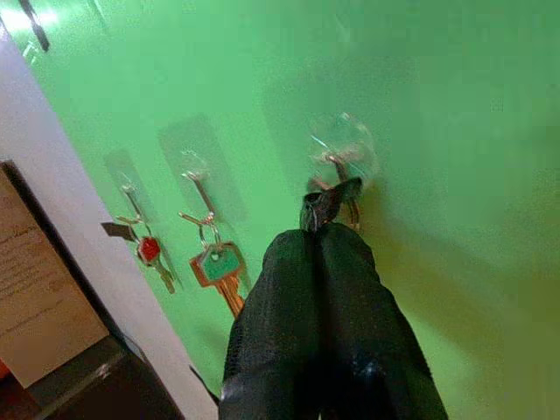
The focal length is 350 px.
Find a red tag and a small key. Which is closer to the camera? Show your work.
Red tag: at (149, 249), depth ≈ 24.7 cm
Small key: at (219, 267), depth ≈ 17.5 cm
Comparison: 17.5 < 24.7
Closer: small key
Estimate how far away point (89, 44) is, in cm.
18.5
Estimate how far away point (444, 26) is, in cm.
7.0
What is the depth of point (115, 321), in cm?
67.9
